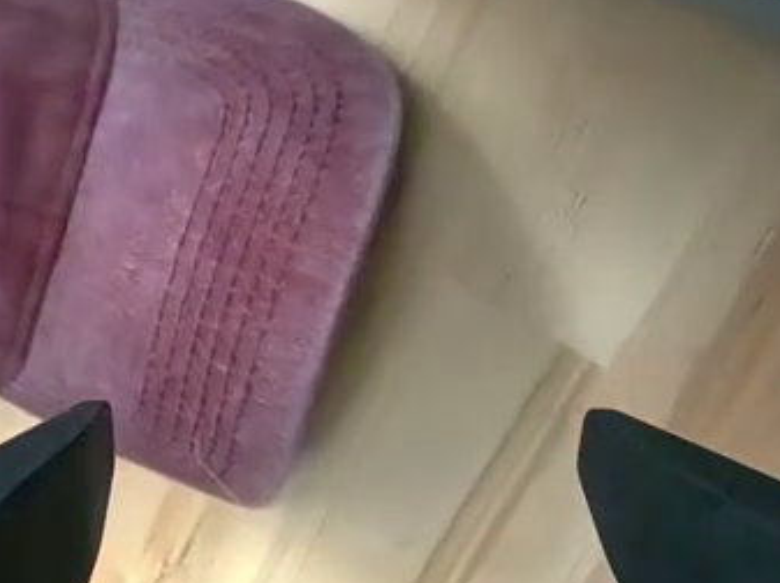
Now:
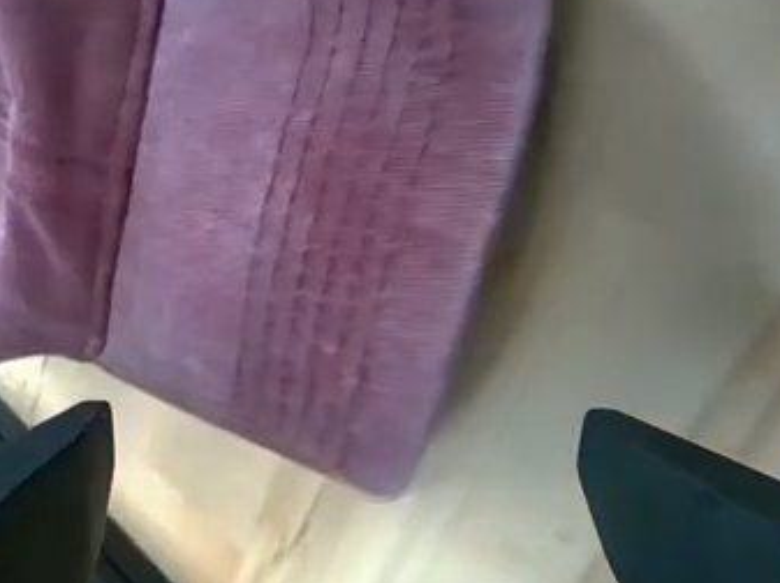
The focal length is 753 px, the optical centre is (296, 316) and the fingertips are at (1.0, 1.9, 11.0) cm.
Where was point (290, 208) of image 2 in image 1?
[199, 254]
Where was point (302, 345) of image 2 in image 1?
[200, 366]
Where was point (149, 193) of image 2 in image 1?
[80, 238]
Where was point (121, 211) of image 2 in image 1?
[54, 252]
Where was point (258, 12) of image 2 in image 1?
[183, 105]
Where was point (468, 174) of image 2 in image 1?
[336, 235]
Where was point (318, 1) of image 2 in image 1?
[230, 101]
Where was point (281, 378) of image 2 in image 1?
[180, 395]
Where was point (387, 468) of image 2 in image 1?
[264, 473]
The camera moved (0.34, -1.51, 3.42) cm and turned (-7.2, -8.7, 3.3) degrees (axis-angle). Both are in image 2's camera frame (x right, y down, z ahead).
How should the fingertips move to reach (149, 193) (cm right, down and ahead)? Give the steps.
Match in image 1: (80, 238)
Lens distortion: small
Without the rotation = (80, 238) rotated by (7.2, 8.7, -3.3) degrees = (190, 154)
Shift in x = 190 - 149 = 41 px
Pixels from centre = 190 - 296 = -106 px
Depth = (focal length * move right - pixels from centre * move ahead) / shift = (753 * 0.34 - (-106) * 3.42) / 41 = (256.02 - (-362.52)) / 41 = 618.54 / 41 = 15.1 cm
Right of the camera = (x - centre x) * depth / focal length = (149 - 296) * 15.1 / 753 = -2.9 cm
Down from the camera = (y - centre y) * depth / focal length = (193 - 316) * 15.1 / 753 = -2.5 cm
Offset = (right, down, depth) - fingertips = (-2.9, -2.5, 15.1) - (1.0, 1.9, 11.0) = (-3.9, -4.4, 4.1) cm
Between the fingers? no
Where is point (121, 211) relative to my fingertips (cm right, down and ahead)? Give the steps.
Match in image 1: (54, 252)
Lens distortion: small
Without the rotation = (54, 252) rotated by (7.2, 8.7, -3.3) degrees = (166, 170)
Shift in x = 166 - 121 = 45 px
Pixels from centre = 166 - 296 = -130 px
Depth = (focal length * move right - pixels from centre * move ahead) / shift = (753 * 0.34 - (-130) * 3.42) / 45 = (256.02 - (-444.6)) / 45 = 700.62 / 45 = 15.6 cm
Right of the camera = (x - centre x) * depth / focal length = (121 - 296) * 15.6 / 753 = -3.6 cm
Down from the camera = (y - centre y) * depth / focal length = (211 - 316) * 15.6 / 753 = -2.2 cm
Offset = (right, down, depth) - fingertips = (-3.6, -2.2, 15.6) - (1.0, 1.9, 11.0) = (-4.6, -4.1, 4.6) cm
Between the fingers? no
